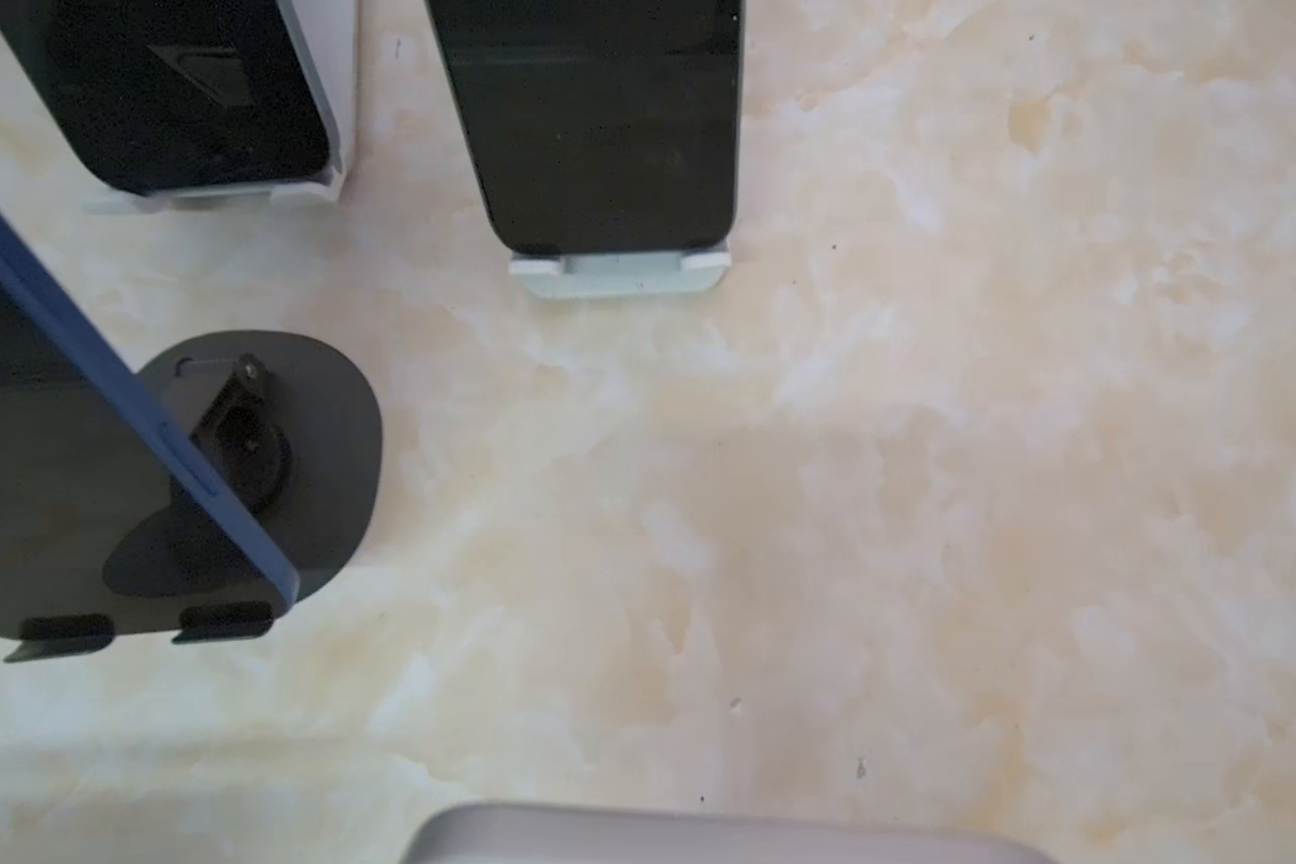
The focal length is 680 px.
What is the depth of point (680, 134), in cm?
17.8
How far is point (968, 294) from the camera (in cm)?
22.7
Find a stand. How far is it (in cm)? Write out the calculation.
Pixel: (597, 276)
Endpoints: (515, 278), (727, 267)
Apparent span = sqrt((727 - 515)**2 + (278 - 267)**2) = 212 px
Real span ~ 6.5 cm
Distance = focal length * real span / apparent span = 680 * 6.5 / 212 = 20.8 cm
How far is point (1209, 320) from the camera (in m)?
0.229
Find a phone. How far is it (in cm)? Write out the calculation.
Pixel: (590, 13)
Endpoints: (451, 87), (739, 87)
Apparent span = 739 - 451 = 288 px
Real span ~ 7.0 cm
Distance = focal length * real span / apparent span = 680 * 7.0 / 288 = 16.5 cm
